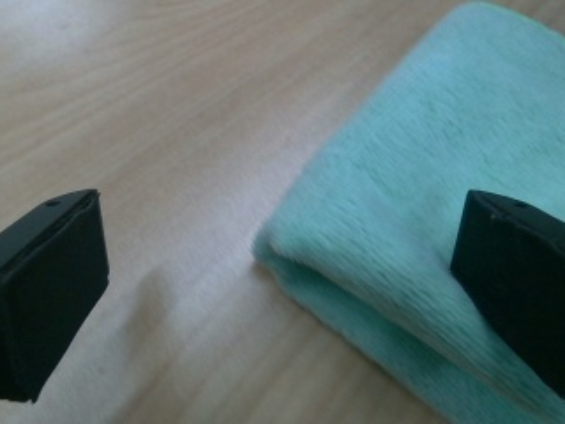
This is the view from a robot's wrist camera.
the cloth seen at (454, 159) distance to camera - 11 cm
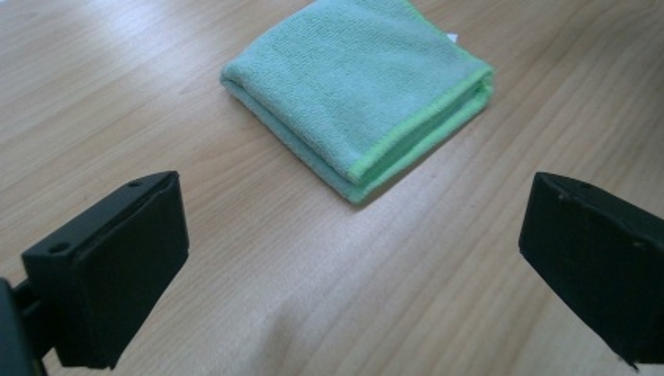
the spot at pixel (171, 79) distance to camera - 23 cm
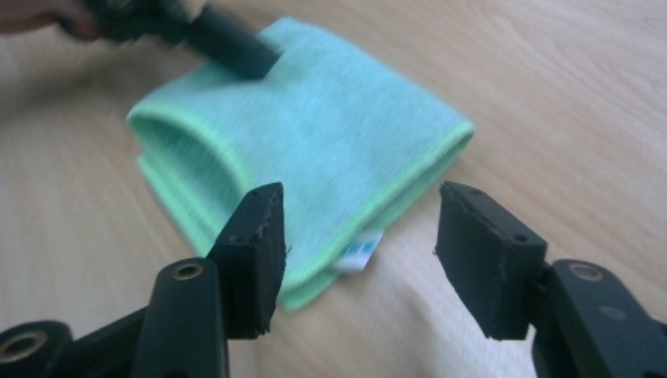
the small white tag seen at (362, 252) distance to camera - 14 cm
